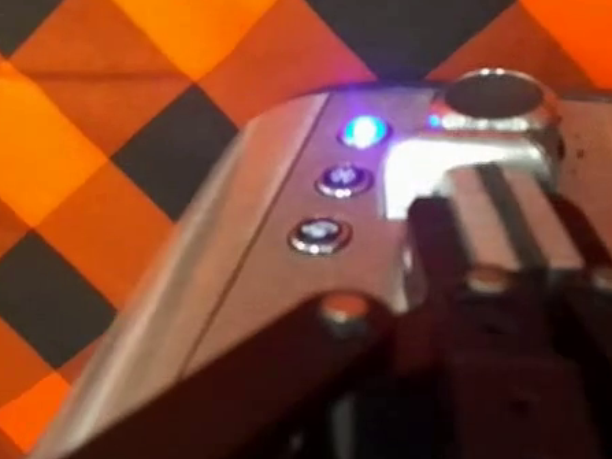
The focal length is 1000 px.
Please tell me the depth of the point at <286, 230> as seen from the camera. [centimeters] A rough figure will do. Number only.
20

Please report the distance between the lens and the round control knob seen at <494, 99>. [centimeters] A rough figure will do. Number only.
20

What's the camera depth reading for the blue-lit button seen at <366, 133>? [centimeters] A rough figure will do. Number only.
23

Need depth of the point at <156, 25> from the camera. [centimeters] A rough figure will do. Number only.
28

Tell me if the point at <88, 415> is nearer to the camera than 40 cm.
yes

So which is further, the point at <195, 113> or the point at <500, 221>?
point at <195, 113>

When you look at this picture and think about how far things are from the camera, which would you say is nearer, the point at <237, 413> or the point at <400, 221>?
point at <237, 413>

